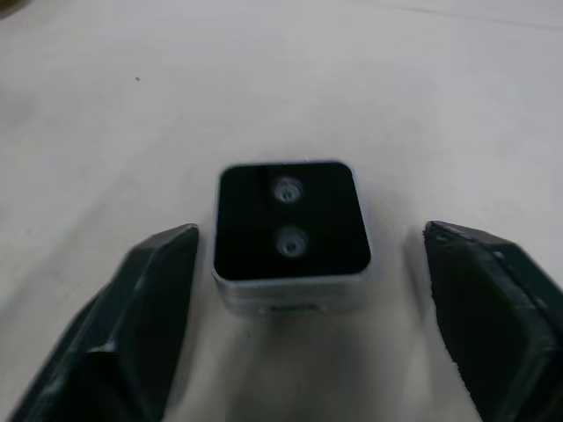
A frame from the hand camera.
the point at 341,123 vs the point at 236,282 closest	The point at 236,282
range to the point at 325,226	9.7 cm
the point at 248,233 distance from lens	9.6 cm
